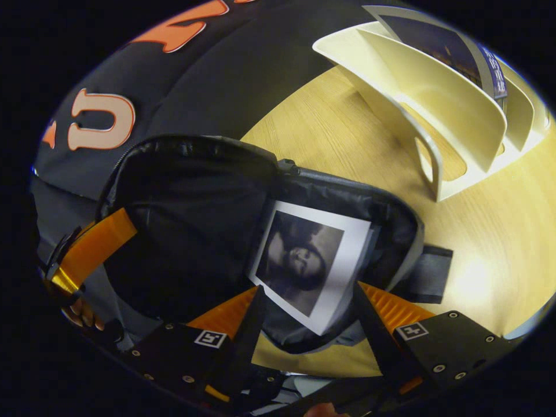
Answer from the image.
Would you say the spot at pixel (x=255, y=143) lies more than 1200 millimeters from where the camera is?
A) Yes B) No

B

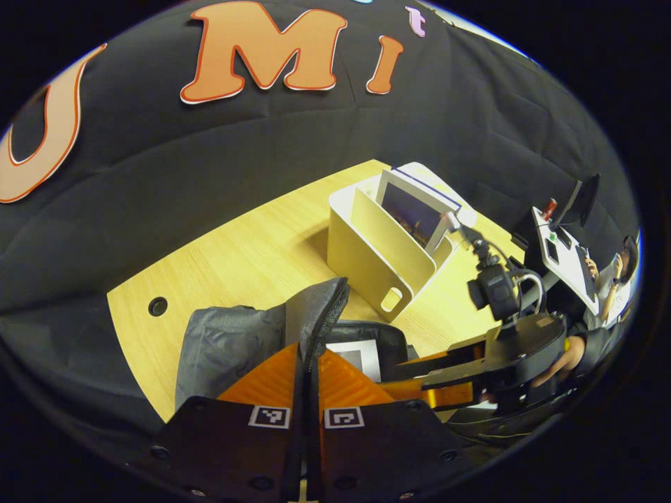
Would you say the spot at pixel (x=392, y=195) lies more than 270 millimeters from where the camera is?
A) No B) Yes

B

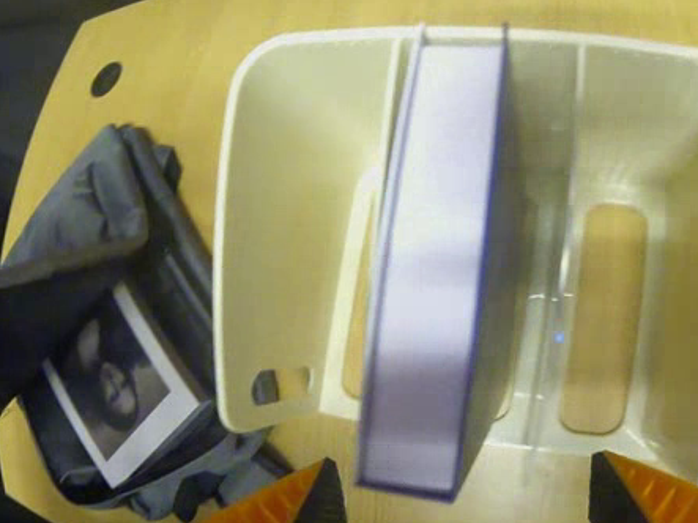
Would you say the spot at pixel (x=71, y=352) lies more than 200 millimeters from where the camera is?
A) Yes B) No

A

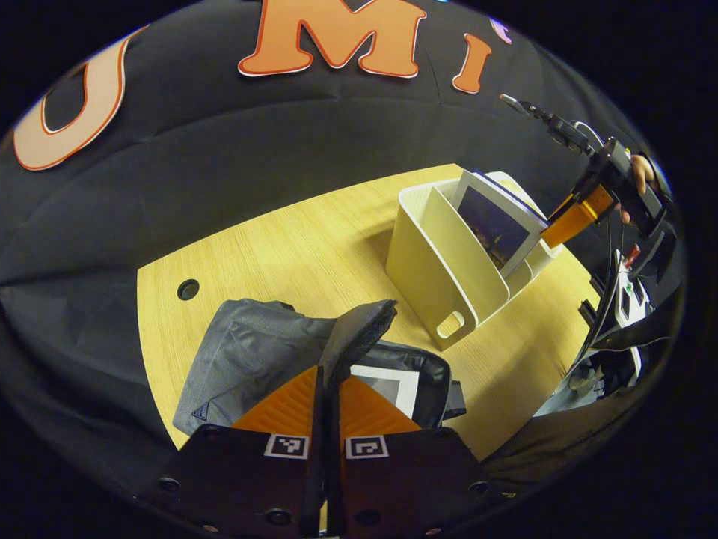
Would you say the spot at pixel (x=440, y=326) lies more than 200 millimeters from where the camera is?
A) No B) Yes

B

